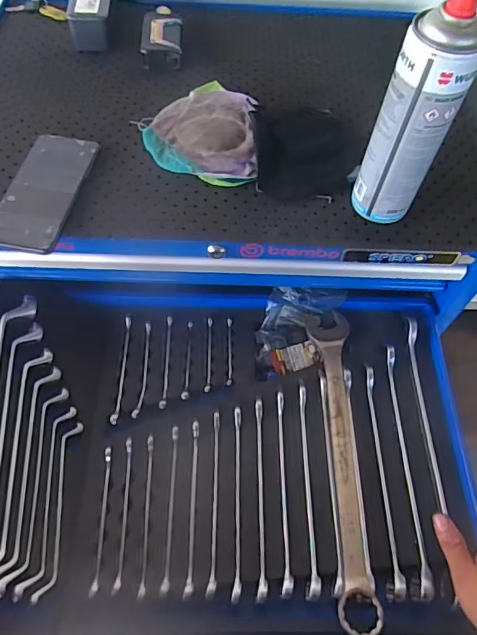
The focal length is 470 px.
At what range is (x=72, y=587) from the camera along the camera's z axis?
18.60 inches

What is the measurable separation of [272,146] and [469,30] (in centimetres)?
24.0

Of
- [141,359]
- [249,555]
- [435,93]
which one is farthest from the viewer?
[141,359]

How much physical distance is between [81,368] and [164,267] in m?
0.170

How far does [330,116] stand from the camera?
60.4cm

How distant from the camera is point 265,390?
0.580 meters

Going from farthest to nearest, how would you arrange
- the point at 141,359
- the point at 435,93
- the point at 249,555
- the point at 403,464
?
the point at 141,359 → the point at 403,464 → the point at 249,555 → the point at 435,93

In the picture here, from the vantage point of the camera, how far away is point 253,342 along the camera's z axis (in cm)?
62.3

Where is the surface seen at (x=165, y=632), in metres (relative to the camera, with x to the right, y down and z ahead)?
(-0.071, 0.306, 0.457)

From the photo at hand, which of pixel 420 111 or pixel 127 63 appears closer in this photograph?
pixel 420 111

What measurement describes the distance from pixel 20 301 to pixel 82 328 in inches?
3.14

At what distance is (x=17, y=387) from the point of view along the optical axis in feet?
1.760

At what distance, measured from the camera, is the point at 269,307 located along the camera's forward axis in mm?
632

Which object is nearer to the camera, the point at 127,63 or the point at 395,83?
the point at 395,83

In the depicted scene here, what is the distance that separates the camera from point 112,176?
54.1cm

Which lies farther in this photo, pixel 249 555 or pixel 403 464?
pixel 403 464

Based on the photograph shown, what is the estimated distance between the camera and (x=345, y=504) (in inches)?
20.06

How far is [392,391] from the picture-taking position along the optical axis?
58.9 cm

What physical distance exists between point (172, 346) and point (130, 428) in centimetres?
11.8

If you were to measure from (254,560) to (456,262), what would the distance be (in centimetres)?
40.0

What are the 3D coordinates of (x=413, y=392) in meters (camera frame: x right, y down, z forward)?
(0.219, 0.093, 0.586)

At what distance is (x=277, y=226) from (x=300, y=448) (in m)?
0.261

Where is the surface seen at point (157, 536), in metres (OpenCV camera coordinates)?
(-0.087, 0.235, 0.503)
